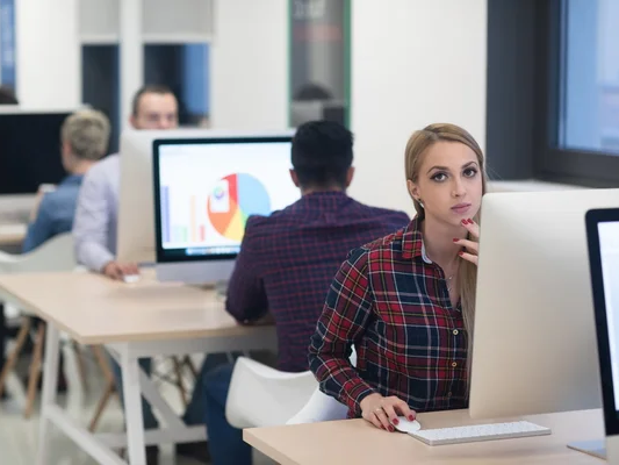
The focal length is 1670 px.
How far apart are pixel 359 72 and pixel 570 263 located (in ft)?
13.4

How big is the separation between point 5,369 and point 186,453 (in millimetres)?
1474

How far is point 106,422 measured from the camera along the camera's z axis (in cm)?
690

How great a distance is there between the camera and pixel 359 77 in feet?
22.2

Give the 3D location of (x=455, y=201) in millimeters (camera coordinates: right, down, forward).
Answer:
(282, -59, 3215)

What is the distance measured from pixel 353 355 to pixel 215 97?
6.40m

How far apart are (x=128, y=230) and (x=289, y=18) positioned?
312 centimetres

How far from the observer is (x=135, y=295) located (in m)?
5.30

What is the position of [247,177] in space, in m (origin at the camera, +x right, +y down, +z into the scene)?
(-0.19, -0.17, 5.11)

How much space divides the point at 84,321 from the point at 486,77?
6.80 feet

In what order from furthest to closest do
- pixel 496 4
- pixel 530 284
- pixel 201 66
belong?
pixel 201 66 > pixel 496 4 > pixel 530 284

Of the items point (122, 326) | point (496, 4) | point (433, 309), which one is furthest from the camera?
point (496, 4)

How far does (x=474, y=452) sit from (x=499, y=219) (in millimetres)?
427

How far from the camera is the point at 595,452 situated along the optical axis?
113 inches

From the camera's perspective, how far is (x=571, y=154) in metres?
5.99

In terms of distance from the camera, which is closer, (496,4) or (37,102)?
(496,4)

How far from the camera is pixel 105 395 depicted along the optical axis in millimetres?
6569

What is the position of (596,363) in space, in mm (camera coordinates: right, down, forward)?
(485, 221, 2825)

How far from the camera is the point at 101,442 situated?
5.30m

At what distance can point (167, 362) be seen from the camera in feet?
27.5

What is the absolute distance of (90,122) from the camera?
7.01 metres

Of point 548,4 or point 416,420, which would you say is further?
point 548,4
